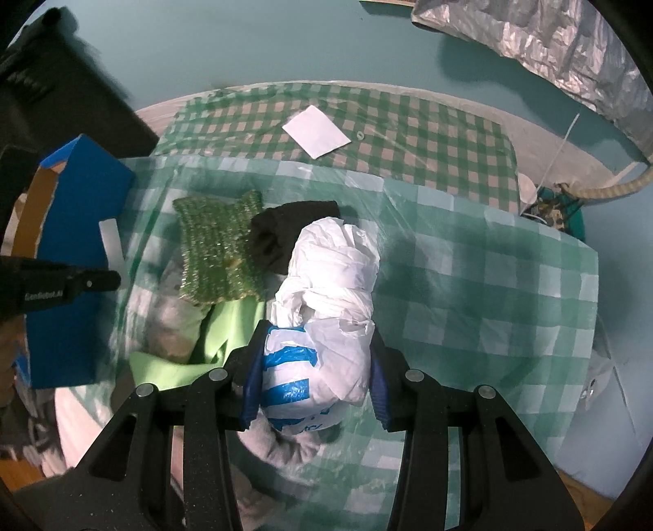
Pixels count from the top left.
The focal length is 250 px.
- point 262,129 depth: 67.8 centimeters.
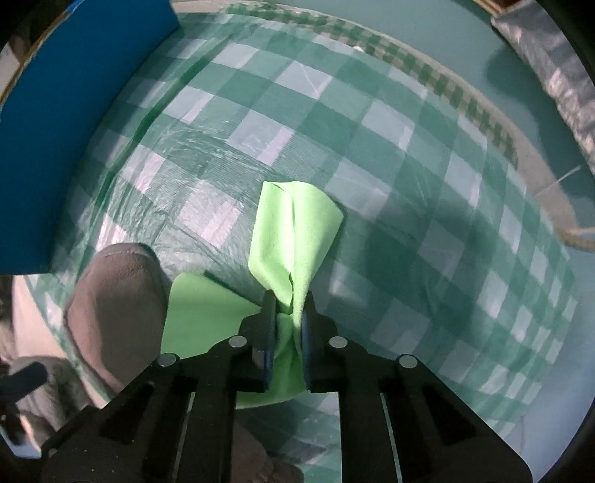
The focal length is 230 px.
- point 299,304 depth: 10.3 centimeters.
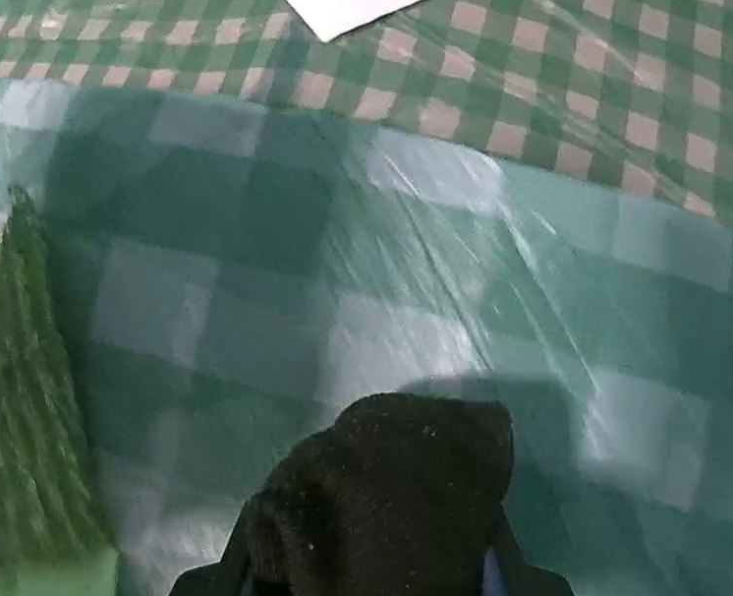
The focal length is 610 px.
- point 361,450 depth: 11.0 centimeters.
